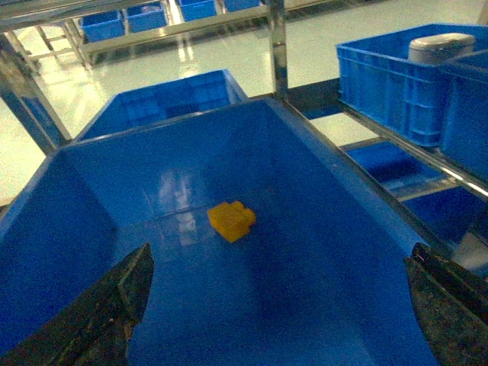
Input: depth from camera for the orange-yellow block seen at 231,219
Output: Looks like 47.8 cm.
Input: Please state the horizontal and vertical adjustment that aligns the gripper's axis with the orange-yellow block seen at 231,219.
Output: You'd move 3.4 cm to the left and 21.3 cm down.
